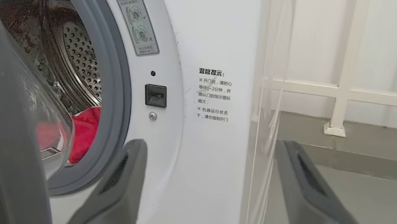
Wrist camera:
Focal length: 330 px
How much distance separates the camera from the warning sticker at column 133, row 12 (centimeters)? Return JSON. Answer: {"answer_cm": 30.3}
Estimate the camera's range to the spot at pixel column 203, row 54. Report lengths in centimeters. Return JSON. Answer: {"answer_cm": 27.5}
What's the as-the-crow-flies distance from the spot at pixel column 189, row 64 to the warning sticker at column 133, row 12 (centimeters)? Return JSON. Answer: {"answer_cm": 7.4}
